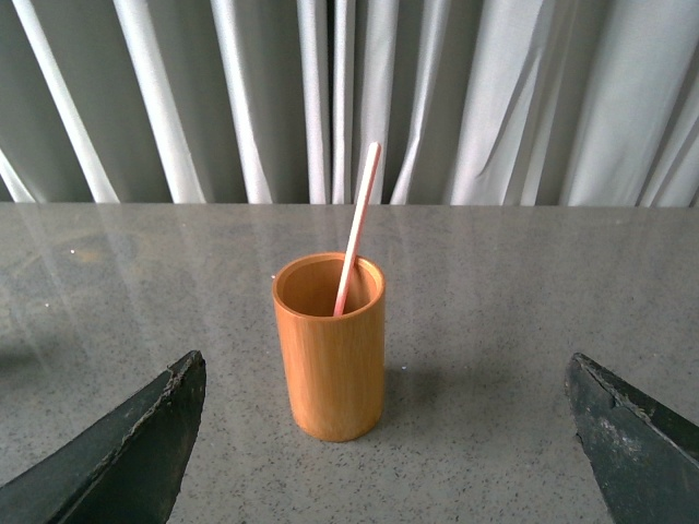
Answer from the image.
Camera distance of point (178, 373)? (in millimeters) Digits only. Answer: 87
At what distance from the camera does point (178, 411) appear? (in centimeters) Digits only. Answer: 8.4
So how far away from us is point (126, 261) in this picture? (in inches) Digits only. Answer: 22.7
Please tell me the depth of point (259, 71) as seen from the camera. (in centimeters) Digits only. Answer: 60.9
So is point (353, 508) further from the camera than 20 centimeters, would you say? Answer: yes
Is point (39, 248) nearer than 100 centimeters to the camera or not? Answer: yes
